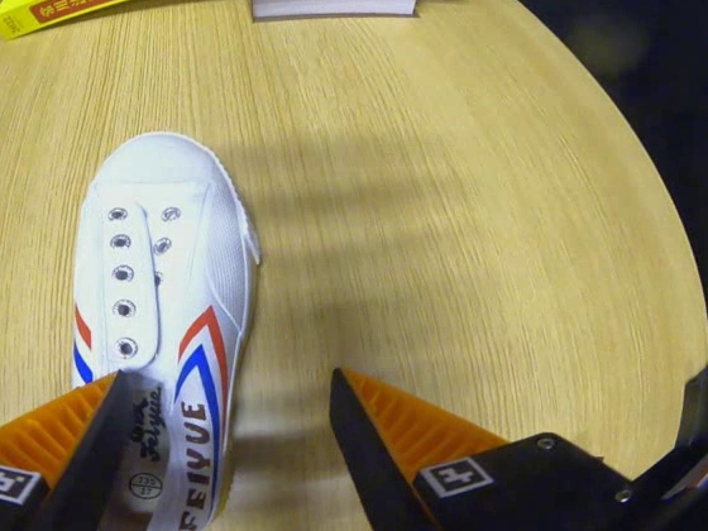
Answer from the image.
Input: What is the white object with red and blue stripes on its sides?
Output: It is a canvas sneaker without laces.
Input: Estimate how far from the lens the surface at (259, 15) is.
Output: Its depth is about 12 in.
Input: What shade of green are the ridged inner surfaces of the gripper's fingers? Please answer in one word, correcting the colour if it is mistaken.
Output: Orange
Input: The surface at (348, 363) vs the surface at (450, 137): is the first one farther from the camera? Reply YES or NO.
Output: NO
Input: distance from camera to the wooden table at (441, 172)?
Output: I'd estimate 10 in.
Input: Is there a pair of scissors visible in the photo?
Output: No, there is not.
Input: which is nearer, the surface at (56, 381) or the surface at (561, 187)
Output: The surface at (56, 381) is nearer the lens.
